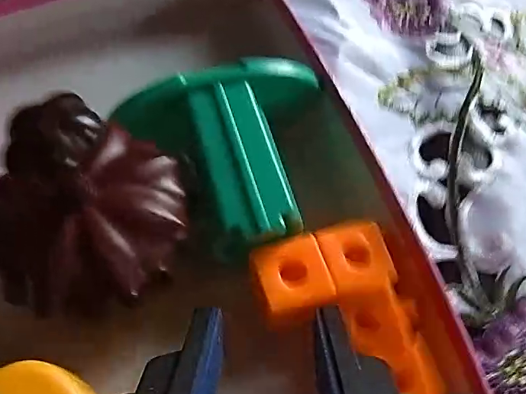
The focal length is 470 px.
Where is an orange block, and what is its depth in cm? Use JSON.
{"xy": [292, 281], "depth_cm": 13.5}
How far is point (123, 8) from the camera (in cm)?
19.9
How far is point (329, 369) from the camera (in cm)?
9.5
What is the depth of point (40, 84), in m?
0.186
